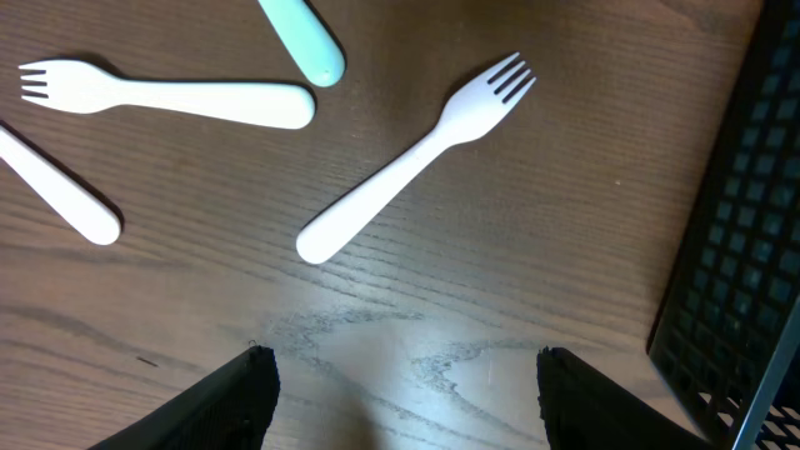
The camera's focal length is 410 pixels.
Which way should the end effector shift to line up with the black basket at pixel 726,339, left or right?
right
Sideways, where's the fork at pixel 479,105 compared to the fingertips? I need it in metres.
right: 0.039 metres
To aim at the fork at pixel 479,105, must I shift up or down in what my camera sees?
up
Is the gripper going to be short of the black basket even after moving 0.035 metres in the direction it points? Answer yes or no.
yes
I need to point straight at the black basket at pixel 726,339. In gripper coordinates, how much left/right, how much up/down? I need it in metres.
right: 0.148 metres, down: 0.054 metres
